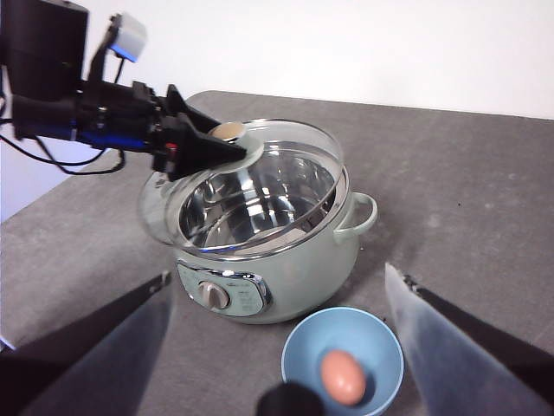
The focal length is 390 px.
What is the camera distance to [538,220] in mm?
540

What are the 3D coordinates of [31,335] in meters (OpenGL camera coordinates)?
(-0.352, -0.180, -0.545)

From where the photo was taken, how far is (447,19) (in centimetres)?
69.9

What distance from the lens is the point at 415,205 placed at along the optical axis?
0.61m

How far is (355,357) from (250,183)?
26.4cm

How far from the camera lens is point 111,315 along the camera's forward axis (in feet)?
0.31

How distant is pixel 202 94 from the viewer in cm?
110.3

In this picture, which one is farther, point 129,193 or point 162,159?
point 129,193

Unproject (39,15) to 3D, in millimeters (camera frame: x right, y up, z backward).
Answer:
(-191, 150, -304)

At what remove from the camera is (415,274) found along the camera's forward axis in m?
0.51

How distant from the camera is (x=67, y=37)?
32.2 centimetres

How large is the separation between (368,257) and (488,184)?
23.8 centimetres

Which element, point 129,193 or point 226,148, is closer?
point 226,148

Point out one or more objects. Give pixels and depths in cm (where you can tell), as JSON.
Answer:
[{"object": "plate", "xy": [381, 333], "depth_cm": 40.7}, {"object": "lid", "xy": [299, 139]}, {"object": "brown egg", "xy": [344, 375], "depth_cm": 38.8}]

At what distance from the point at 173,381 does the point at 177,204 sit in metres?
0.21

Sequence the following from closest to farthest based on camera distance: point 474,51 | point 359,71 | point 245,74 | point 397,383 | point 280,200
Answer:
point 397,383, point 280,200, point 474,51, point 359,71, point 245,74

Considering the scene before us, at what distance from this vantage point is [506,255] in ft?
1.67

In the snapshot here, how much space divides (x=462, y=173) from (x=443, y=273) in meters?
0.21
